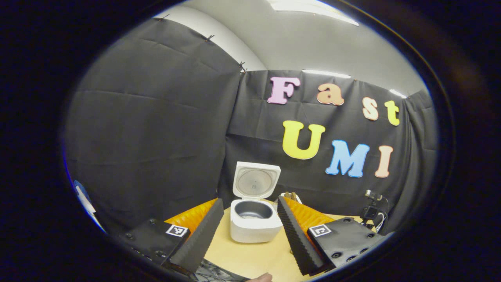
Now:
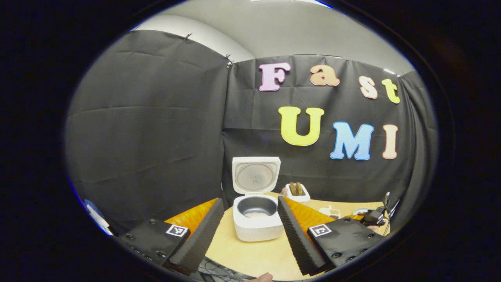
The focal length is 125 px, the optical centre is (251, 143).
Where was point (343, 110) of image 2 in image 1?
[343, 129]
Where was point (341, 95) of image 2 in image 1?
[343, 115]
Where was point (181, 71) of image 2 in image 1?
[198, 72]
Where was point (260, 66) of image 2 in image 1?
[272, 78]
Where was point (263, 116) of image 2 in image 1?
[267, 127]
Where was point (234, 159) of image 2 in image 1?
[238, 162]
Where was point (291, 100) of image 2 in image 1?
[295, 114]
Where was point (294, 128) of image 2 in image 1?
[295, 142]
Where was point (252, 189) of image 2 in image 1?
[250, 193]
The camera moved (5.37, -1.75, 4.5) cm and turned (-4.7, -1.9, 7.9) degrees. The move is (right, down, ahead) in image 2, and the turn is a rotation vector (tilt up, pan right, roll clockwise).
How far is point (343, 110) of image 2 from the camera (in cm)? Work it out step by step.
In image 1: (343, 129)
Lens distortion: too large to triangulate
Depth ≈ 75.6 cm
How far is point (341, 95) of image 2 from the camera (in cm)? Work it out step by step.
In image 1: (343, 115)
Lens distortion: too large to triangulate
Depth ≈ 73.9 cm
